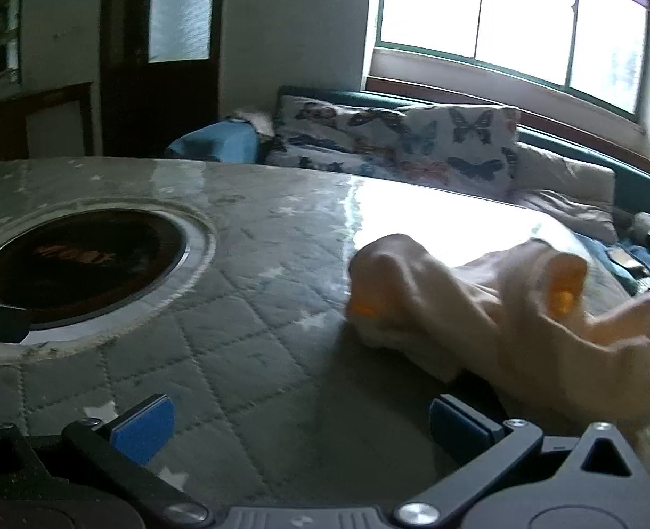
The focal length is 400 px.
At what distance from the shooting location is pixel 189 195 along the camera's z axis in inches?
19.22

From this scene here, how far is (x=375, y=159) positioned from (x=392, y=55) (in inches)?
43.61

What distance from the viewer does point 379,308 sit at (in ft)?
0.839

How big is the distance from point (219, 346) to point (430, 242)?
0.274 meters

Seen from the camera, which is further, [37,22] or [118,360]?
[37,22]

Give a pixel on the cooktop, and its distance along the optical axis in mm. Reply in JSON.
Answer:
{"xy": [74, 256], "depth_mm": 339}

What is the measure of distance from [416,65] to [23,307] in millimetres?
2649

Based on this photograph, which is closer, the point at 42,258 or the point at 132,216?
the point at 42,258

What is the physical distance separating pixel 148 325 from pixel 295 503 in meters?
0.165

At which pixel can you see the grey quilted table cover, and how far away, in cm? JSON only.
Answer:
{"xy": [248, 337], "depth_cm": 25.8}

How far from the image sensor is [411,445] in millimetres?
194

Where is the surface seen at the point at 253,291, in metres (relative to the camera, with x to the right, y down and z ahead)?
(-0.056, 0.021, 0.309)

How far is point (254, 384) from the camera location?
223 millimetres

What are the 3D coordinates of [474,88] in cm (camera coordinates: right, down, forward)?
(101.1, -119.8, 235.4)

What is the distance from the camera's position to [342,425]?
20.3 centimetres

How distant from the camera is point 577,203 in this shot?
1.637 m

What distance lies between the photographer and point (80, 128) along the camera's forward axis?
2216 millimetres

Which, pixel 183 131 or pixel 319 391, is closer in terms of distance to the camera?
pixel 319 391

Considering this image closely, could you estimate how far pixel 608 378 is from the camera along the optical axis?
0.133 metres
